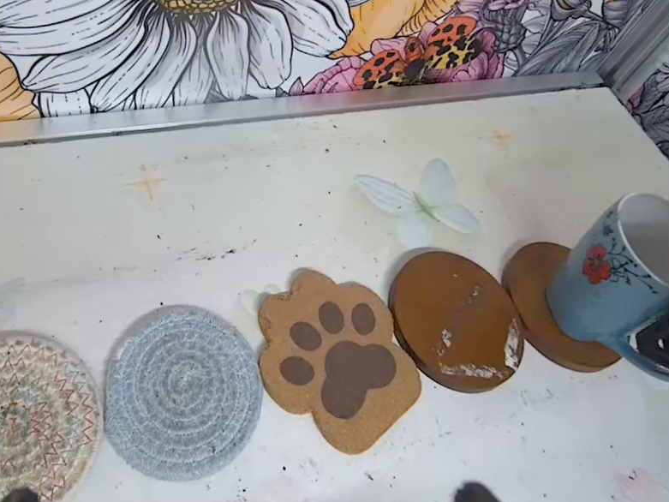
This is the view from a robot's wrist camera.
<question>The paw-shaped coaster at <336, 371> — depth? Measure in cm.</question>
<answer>41</answer>
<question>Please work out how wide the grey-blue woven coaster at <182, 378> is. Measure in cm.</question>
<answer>10</answer>
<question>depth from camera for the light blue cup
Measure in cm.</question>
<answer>40</answer>
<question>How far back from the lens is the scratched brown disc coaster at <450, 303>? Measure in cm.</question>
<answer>46</answer>
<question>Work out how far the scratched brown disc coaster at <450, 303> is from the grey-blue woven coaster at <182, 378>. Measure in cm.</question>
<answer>22</answer>
